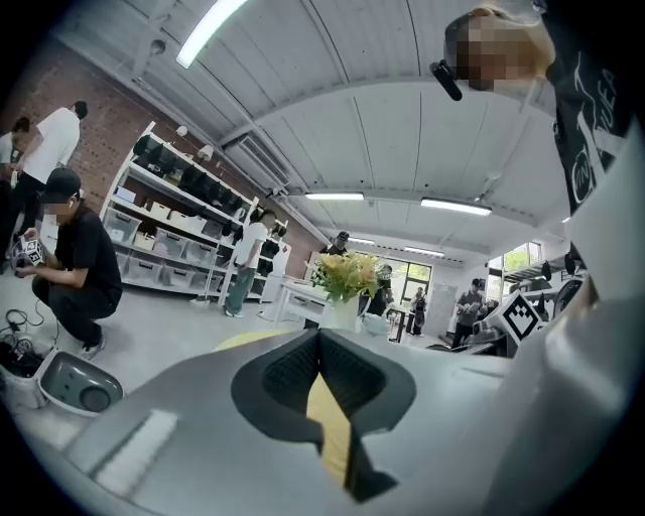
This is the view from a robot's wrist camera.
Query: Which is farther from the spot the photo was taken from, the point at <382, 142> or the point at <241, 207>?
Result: The point at <241, 207>.
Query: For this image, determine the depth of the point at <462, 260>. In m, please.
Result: About 4.69 m.
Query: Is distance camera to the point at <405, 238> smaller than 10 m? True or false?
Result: True.
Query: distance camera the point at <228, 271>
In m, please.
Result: About 2.44 m.
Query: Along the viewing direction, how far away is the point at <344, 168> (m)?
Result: About 2.64 m.
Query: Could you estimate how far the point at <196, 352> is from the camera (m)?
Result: About 1.03 m.
